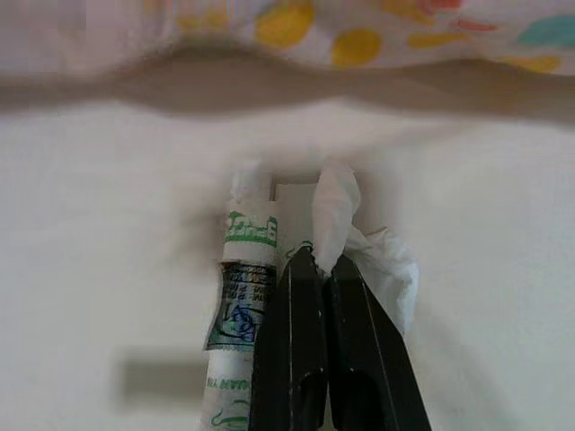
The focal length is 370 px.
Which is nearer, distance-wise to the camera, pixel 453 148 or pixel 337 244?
pixel 337 244

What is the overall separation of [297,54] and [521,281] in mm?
106

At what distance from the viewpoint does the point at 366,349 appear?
66 millimetres

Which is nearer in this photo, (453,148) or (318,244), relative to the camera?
(318,244)

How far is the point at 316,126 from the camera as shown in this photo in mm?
135

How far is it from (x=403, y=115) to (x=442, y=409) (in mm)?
96

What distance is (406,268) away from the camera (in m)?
0.105

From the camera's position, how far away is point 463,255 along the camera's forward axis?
118 mm

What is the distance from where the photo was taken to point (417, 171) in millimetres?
127

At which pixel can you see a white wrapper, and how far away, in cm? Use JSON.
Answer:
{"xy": [242, 296], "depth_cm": 9.5}

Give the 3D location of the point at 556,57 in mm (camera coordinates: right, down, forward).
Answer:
(85, -49, 116)

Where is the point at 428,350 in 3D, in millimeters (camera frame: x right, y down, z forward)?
(42, 42, 110)

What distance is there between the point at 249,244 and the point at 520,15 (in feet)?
0.321

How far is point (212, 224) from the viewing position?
0.131 metres

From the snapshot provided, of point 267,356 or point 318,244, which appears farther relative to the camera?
point 318,244

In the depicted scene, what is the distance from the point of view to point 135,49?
13.0 centimetres

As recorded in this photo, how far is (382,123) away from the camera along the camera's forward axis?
133 millimetres

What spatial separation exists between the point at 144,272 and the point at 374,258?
0.079 metres
